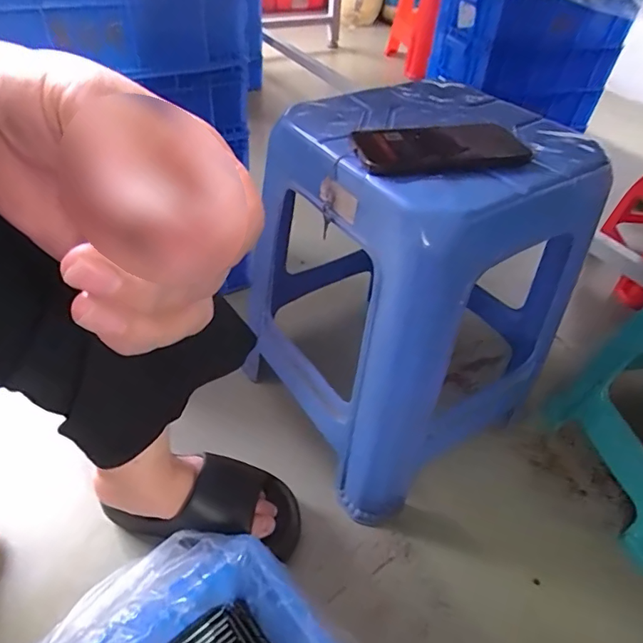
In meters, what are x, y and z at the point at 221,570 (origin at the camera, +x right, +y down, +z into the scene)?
(-0.100, 0.250, 0.473)

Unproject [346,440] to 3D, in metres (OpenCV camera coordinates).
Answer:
(0.031, 0.148, 0.587)

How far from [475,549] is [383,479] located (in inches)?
6.09

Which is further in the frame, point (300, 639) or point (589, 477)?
point (589, 477)

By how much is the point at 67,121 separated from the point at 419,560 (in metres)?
0.618

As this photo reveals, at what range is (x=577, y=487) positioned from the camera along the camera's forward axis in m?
0.679

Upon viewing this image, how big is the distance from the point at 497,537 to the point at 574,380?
27.0cm

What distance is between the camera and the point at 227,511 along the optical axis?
0.552 m

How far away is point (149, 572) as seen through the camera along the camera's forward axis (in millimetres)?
481

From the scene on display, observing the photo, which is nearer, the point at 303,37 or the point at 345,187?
the point at 345,187

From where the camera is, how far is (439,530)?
62.9 cm

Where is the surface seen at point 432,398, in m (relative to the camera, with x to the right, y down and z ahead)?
(0.127, 0.088, 0.539)

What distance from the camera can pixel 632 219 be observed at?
1.073m

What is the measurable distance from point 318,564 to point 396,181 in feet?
1.537

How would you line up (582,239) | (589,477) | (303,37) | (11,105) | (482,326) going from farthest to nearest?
(303,37), (482,326), (589,477), (582,239), (11,105)

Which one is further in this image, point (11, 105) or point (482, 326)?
point (482, 326)

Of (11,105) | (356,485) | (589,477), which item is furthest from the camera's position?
(589,477)

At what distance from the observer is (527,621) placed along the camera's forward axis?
55.7 cm

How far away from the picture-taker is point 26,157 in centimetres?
16.9

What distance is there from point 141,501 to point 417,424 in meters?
0.327

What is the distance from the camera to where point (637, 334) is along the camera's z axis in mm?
612

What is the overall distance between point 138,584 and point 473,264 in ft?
1.469

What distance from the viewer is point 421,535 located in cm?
62.2
